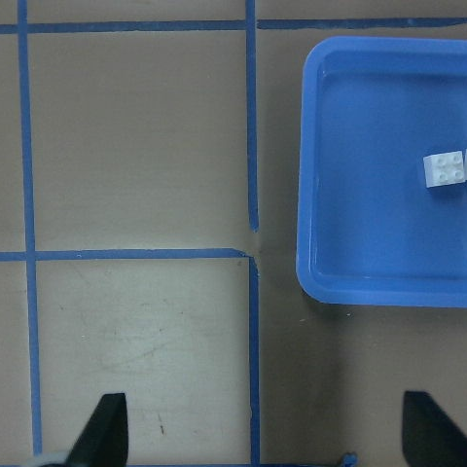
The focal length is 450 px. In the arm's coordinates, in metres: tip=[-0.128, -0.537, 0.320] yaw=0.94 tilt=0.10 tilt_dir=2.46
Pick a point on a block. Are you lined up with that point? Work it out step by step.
Block: at (445, 169)
Spot straight below the gripper: (245, 285)
Gap right in the image: about 0.205 m
Gap up in the image: about 0.116 m
Image right, in the arm's axes = (cos(yaw), sin(yaw)) = (cos(0.94), sin(0.94)) = (0.590, 0.808)
Image up, in the arm's axes = (-sin(yaw), cos(yaw)) = (-0.808, 0.590)
Move = gap right * image right + gap up * image up = 0.205 * (0.590, 0.808) + 0.116 * (-0.808, 0.590) = (0.027, 0.234) m
Target = tip + move = (-0.128, -0.537) + (0.027, 0.234) = (-0.101, -0.303) m
Distance to move = sqrt(0.027^2 + 0.234^2) = 0.236 m
Lined up (within 0.02 m)? 0.236 >= 0.02, so no
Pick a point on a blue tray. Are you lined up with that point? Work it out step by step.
Blue tray: at (383, 238)
Spot straight below the gripper: (245, 285)
Gap right in the image: about 0.150 m
Gap up in the image: about 0.048 m
Image right, in the arm's axes = (cos(yaw), sin(yaw)) = (cos(0.94), sin(0.94)) = (0.590, 0.808)
Image up, in the arm's axes = (-sin(yaw), cos(yaw)) = (-0.808, 0.590)
Move = gap right * image right + gap up * image up = 0.150 * (0.590, 0.808) + 0.048 * (-0.808, 0.590) = (0.050, 0.150) m
Target = tip + move = (-0.128, -0.537) + (0.050, 0.150) = (-0.078, -0.387) m
Distance to move = sqrt(0.050^2 + 0.150^2) = 0.158 m
Lined up (within 0.02 m)? 0.158 >= 0.02, so no
